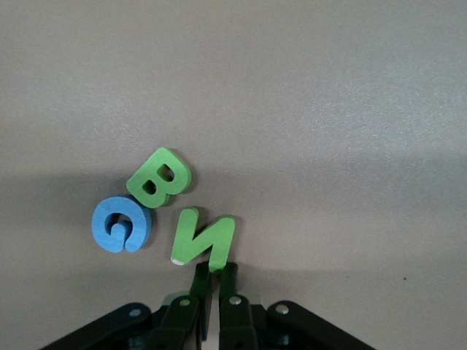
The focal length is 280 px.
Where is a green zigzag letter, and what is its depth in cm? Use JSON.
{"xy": [217, 236], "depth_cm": 15.0}
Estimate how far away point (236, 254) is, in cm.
15.6
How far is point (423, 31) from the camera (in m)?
0.144
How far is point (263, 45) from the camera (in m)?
0.150
